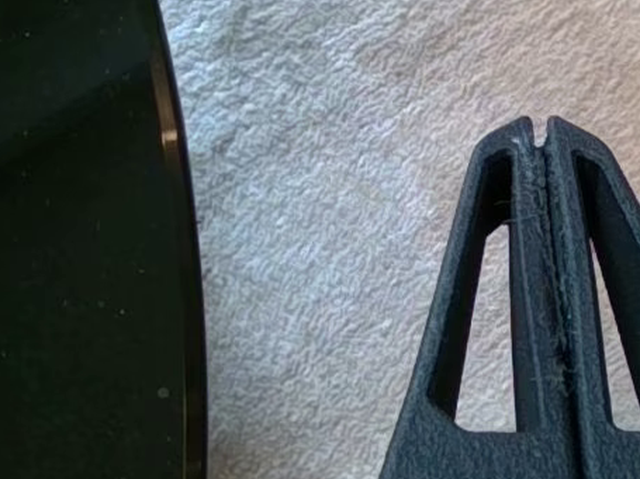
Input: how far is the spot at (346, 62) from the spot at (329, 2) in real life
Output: 1.9 in
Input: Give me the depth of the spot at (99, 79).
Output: 9.9 in
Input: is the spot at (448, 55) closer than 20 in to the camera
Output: nope
